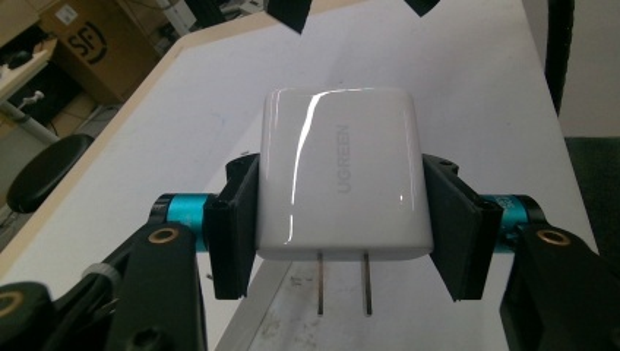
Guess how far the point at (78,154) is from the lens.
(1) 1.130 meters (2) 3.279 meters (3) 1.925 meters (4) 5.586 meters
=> (1)
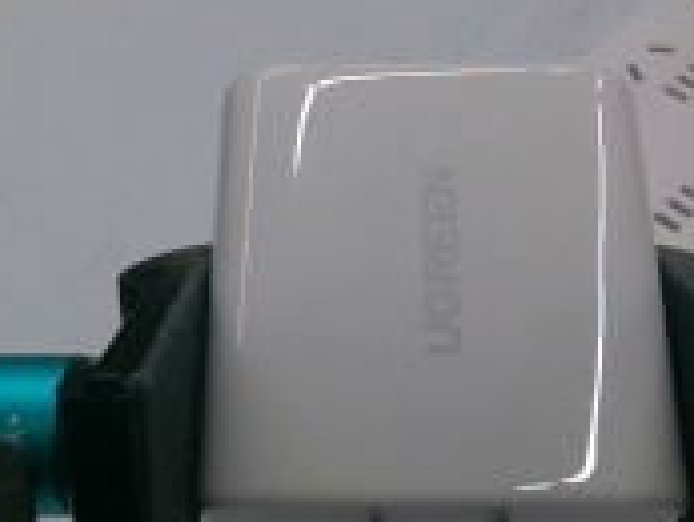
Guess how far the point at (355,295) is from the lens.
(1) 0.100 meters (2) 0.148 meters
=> (1)
